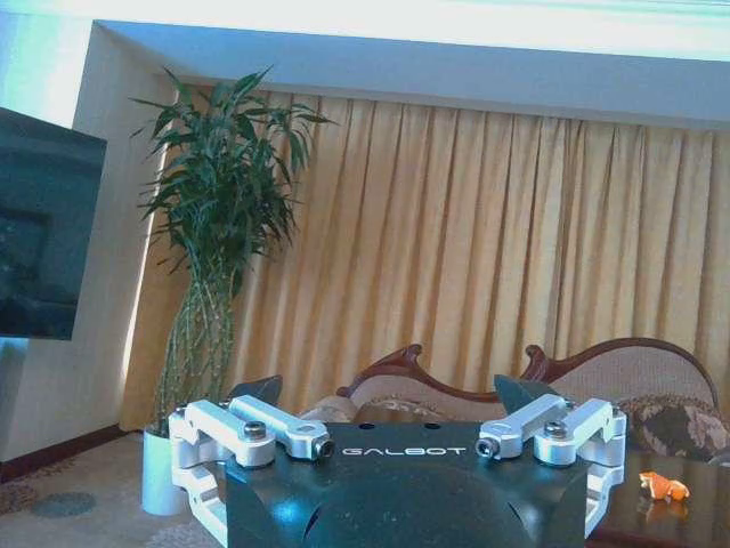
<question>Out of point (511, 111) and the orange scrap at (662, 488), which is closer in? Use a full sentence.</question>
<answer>Of point (511, 111) and the orange scrap at (662, 488), the camera is closer to the orange scrap at (662, 488).</answer>
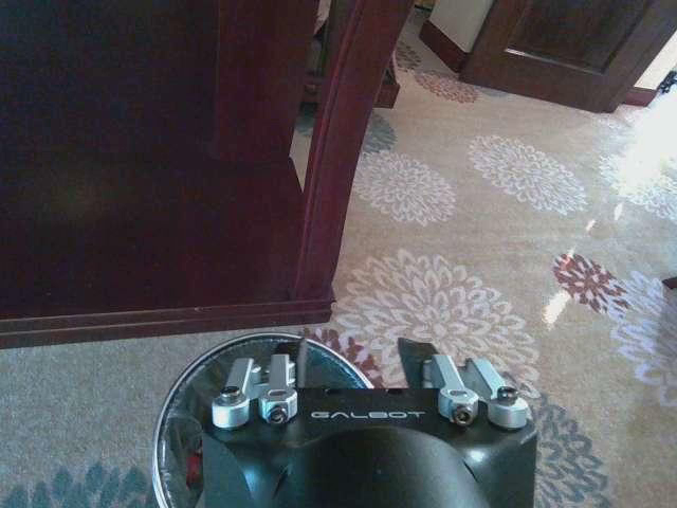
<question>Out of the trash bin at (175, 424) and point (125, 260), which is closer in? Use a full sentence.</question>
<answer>Of the trash bin at (175, 424) and point (125, 260), the camera is closer to the trash bin at (175, 424).</answer>
